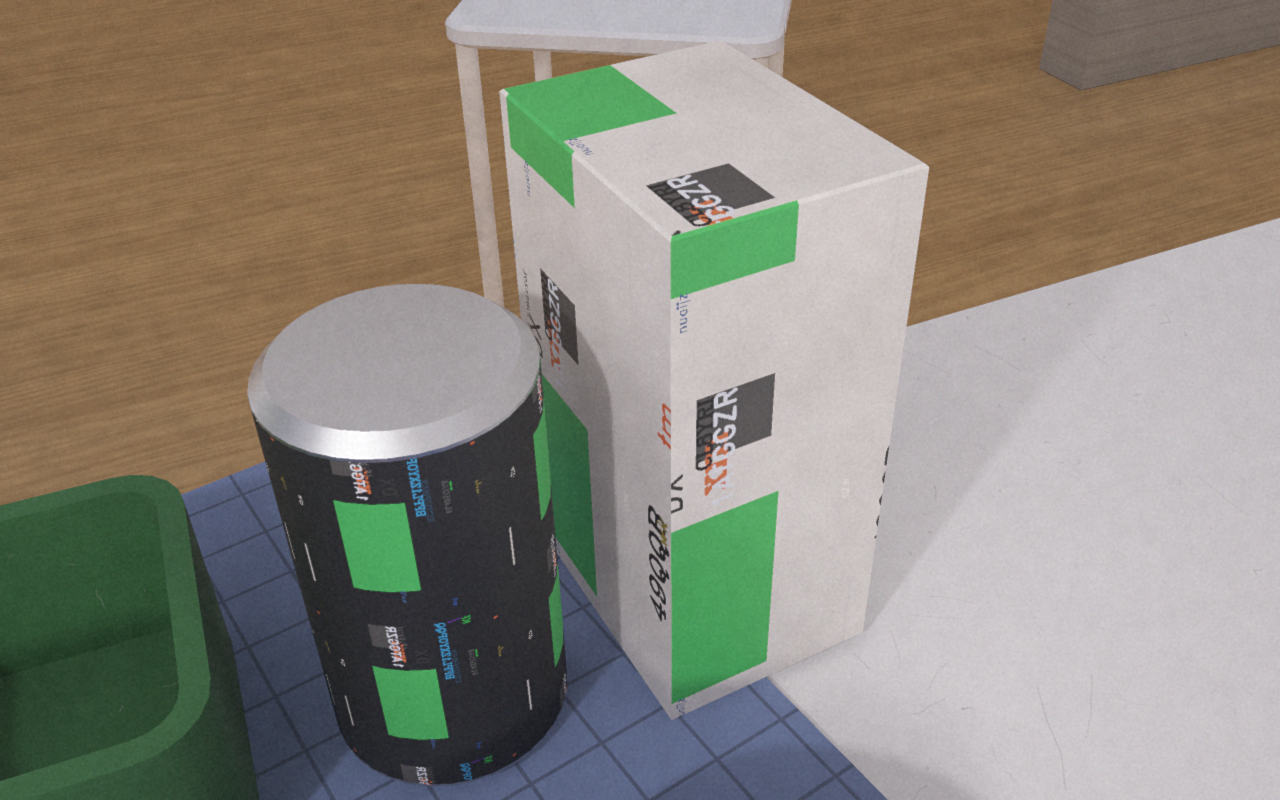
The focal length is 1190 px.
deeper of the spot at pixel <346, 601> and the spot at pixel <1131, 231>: The spot at pixel <1131, 231>.
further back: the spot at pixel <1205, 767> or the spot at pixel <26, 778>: The spot at pixel <1205, 767>.
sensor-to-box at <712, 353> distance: 26.4 centimetres.
